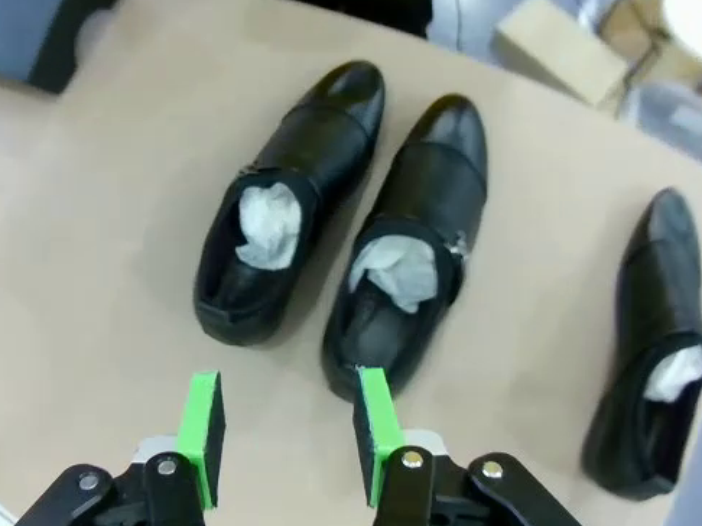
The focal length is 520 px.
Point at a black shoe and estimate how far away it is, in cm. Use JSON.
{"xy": [318, 151], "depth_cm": 39.7}
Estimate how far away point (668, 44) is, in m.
1.016
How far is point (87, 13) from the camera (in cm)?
50.7
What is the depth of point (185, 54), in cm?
51.7
